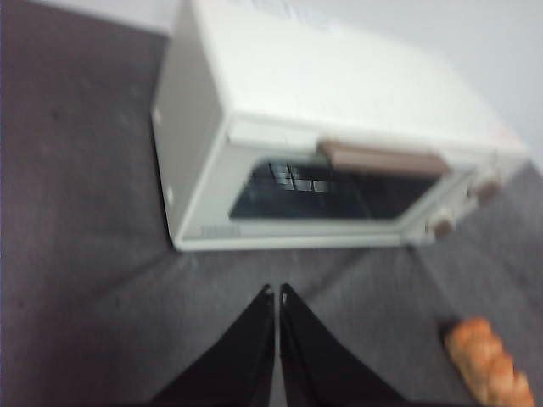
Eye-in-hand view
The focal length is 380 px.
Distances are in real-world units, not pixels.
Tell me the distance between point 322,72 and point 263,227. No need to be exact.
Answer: 0.16 meters
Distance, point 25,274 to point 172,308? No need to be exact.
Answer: 0.13 meters or so.
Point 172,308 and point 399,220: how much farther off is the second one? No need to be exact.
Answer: Something like 0.11 meters.
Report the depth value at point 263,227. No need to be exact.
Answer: Close to 0.39 meters.
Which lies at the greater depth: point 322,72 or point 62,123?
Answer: My answer is point 62,123.
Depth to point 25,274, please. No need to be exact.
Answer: The depth is 0.33 meters.
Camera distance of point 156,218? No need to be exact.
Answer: Around 0.42 meters.
